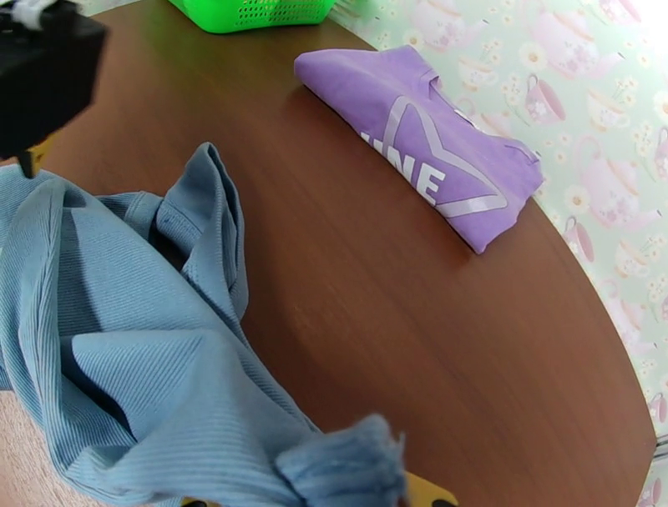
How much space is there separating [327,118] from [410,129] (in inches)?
3.15

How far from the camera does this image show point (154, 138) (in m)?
0.243

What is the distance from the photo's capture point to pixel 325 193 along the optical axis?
0.265 meters

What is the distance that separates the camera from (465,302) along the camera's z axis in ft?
0.853

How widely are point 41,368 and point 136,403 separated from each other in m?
0.045

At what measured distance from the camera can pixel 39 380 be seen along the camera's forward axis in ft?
0.326

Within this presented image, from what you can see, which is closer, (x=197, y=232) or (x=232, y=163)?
(x=197, y=232)

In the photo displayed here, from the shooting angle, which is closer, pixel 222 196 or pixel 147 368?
pixel 147 368

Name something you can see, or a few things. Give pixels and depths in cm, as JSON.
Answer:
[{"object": "purple T-shirt", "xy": [433, 150], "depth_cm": 27.1}, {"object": "shirt", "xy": [151, 358], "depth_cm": 11.8}]

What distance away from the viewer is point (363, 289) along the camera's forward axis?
23.8 cm

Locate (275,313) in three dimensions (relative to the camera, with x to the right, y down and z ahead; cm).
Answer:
(-2.8, 2.2, 21.4)

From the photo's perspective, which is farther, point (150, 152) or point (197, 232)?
point (150, 152)

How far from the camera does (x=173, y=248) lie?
0.188 meters

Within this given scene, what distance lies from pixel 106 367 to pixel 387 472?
110 millimetres

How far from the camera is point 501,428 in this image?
0.222 m

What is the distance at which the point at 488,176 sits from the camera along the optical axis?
0.270m

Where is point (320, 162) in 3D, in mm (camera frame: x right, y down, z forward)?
(-2, -93, 278)

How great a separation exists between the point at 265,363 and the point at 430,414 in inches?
4.48
